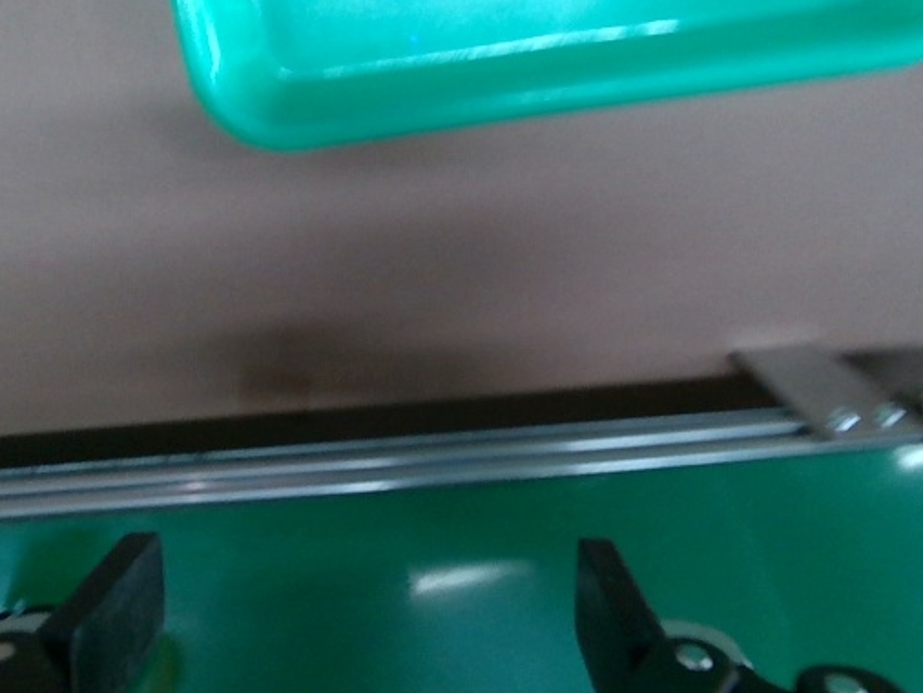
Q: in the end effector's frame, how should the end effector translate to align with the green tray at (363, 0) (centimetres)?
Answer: 0.8cm to the left and 15.2cm up, roughly.
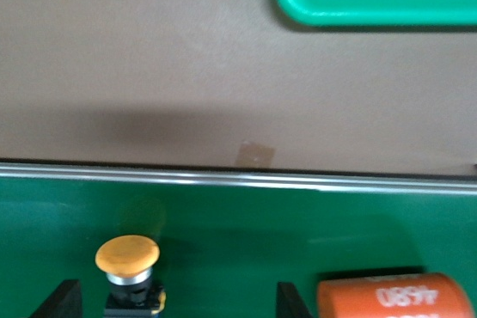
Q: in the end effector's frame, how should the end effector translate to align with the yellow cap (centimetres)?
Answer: 3.7cm to the left and 0.0cm up, roughly.
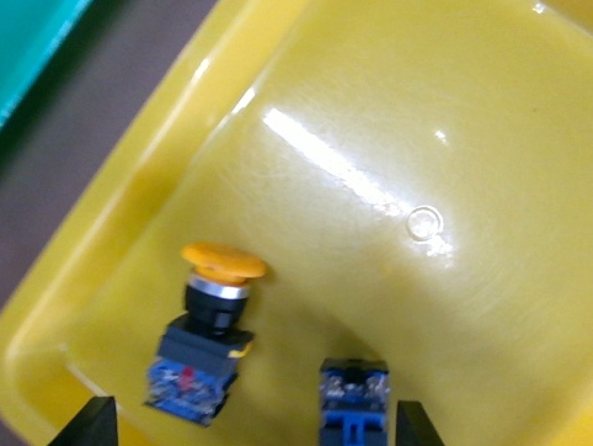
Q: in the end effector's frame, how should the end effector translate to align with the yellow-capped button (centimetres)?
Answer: 1.9cm to the left and 4.3cm up, roughly.
